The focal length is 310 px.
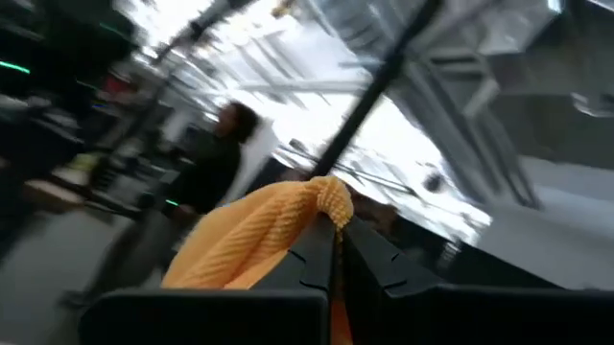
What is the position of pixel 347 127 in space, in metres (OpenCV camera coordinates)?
(0.066, -0.080, 0.532)

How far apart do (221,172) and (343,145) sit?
4.680ft

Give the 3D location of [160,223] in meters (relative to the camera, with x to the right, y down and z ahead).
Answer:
(-0.797, 0.262, 1.662)

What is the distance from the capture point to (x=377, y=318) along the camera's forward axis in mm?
64

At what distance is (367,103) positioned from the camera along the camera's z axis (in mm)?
544

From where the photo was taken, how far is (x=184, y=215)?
5.572 feet

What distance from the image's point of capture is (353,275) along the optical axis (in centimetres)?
8.1

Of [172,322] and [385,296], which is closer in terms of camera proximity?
[172,322]

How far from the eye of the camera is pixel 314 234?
85 mm

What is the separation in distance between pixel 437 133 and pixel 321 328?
3.577 m

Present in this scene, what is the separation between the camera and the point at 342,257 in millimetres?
91

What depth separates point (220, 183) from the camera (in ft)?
6.019

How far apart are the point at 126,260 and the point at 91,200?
471 mm

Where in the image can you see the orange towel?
(324, 196)

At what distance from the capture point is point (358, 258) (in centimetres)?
7.6

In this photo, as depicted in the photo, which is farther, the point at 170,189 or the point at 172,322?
the point at 170,189

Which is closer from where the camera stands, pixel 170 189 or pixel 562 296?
pixel 562 296
